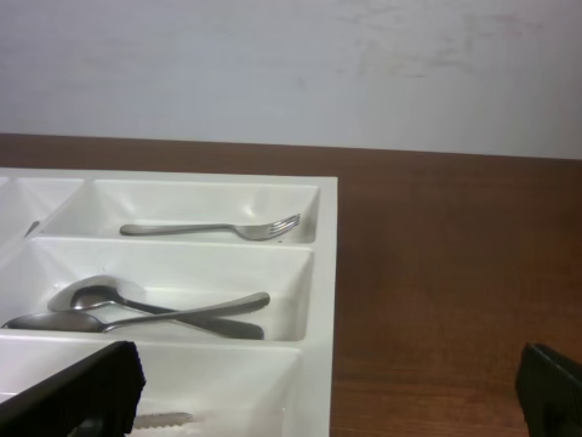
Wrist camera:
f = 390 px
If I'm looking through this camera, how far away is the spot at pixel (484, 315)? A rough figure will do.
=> approximately 32 cm
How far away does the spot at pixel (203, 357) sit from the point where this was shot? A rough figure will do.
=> approximately 25 cm
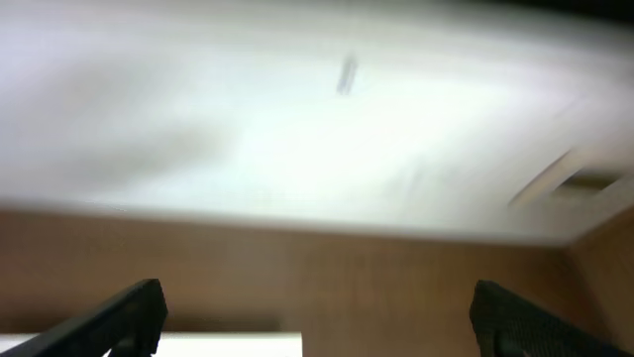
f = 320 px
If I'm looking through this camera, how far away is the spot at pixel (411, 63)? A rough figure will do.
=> approximately 36 cm
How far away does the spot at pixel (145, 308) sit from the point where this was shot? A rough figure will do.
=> approximately 8 cm
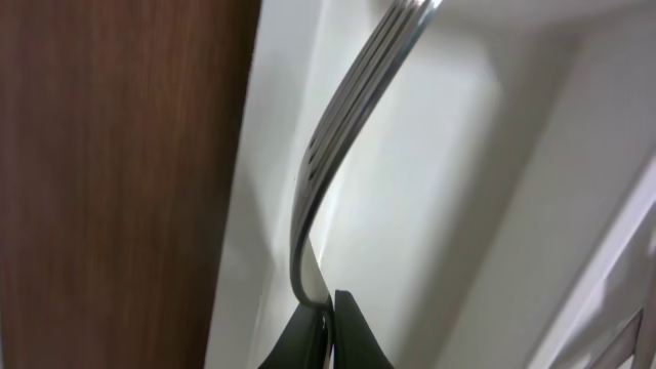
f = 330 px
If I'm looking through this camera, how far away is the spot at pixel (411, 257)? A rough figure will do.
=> approximately 16 cm
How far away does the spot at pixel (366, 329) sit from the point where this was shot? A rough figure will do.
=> approximately 7 cm
